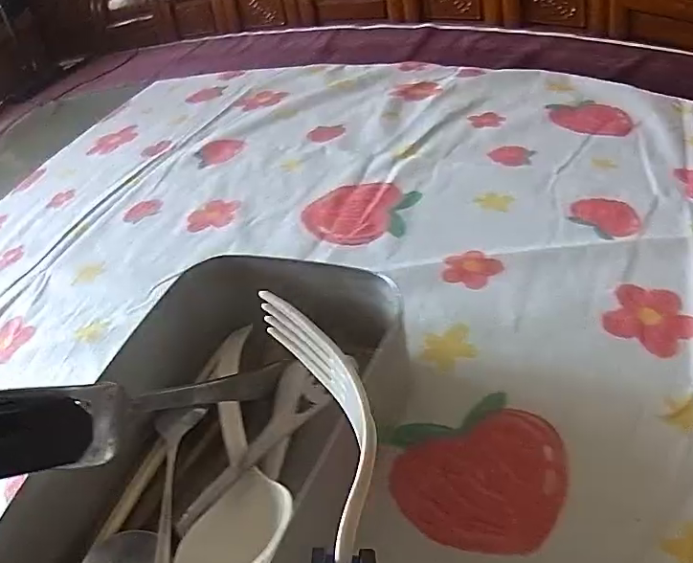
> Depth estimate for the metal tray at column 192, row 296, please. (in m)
About 0.305 metres.
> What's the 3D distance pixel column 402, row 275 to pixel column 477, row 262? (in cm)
That's roughly 4.6 centimetres.
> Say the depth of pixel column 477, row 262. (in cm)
35.3 centimetres, roughly.
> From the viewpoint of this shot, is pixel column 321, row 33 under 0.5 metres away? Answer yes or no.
No.
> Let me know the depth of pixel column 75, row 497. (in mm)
It's about 237 millimetres away.
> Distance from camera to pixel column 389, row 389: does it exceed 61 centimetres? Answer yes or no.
No.
